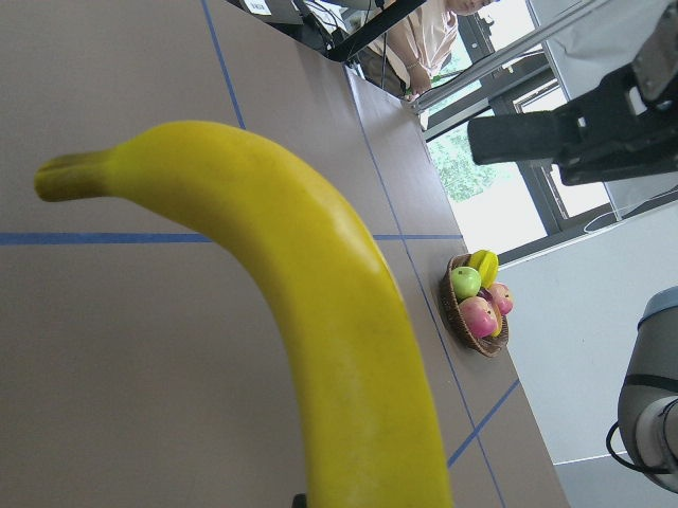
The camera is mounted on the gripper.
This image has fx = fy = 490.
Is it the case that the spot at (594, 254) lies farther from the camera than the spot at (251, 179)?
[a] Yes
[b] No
a
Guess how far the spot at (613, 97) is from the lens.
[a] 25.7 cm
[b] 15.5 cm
a
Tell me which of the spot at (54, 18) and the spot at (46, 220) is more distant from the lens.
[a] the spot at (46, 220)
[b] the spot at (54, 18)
b
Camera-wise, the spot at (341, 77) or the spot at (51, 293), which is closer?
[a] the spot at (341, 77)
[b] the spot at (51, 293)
b
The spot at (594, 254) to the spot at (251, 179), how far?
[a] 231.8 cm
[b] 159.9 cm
a
